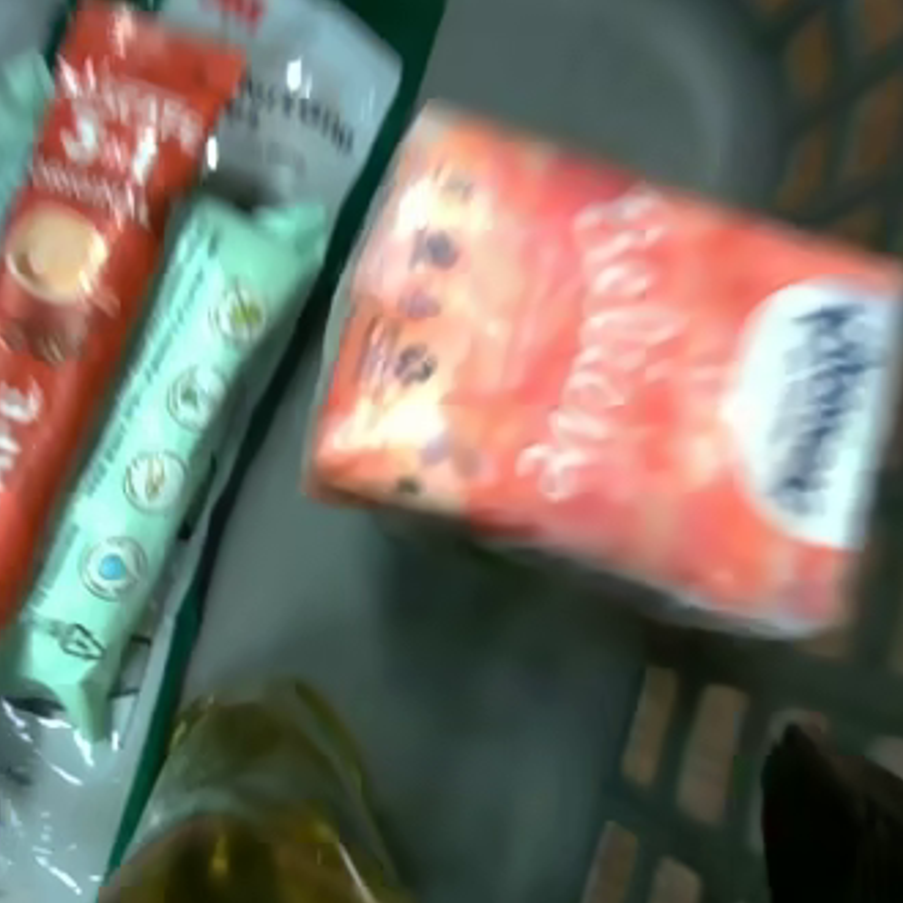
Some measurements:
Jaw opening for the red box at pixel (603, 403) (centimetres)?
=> 5.2cm
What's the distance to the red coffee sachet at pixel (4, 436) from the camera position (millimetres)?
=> 163mm
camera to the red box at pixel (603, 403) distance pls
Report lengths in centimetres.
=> 11.3cm
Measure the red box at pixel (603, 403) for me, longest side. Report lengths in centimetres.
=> 7.4cm
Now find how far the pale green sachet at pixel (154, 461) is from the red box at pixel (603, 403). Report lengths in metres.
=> 0.098m
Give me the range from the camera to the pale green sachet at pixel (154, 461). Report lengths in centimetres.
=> 17.7cm
